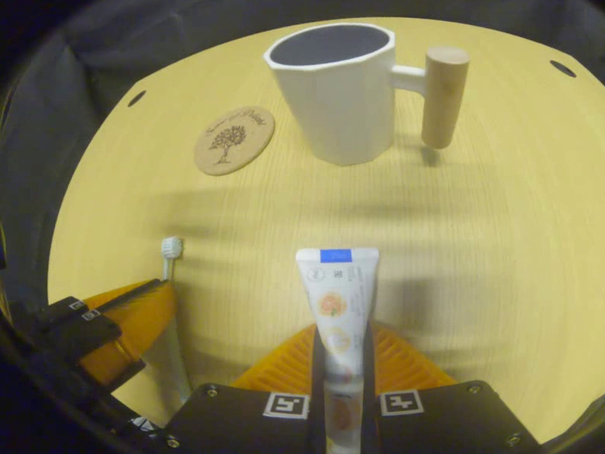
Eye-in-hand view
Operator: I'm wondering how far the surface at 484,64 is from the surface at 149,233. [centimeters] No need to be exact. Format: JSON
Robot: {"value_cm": 48}
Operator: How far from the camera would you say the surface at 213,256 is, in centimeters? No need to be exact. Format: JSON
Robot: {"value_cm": 21}
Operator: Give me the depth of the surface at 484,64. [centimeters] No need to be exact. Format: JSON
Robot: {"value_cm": 19}
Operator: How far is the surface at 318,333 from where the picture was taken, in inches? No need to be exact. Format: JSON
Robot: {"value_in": 5}
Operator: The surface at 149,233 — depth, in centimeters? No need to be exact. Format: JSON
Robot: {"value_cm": 24}
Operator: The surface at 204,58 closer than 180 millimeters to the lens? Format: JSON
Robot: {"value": false}
